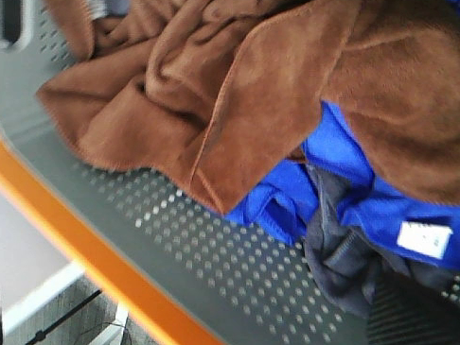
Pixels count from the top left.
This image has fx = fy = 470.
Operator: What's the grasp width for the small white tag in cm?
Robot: 1.9 cm
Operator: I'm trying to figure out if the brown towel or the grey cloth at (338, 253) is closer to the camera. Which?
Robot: the brown towel
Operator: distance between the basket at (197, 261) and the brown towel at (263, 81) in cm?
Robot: 14.1 cm
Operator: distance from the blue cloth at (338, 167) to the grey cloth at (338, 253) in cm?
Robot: 6.8 cm
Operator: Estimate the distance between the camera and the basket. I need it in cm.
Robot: 35.1 cm
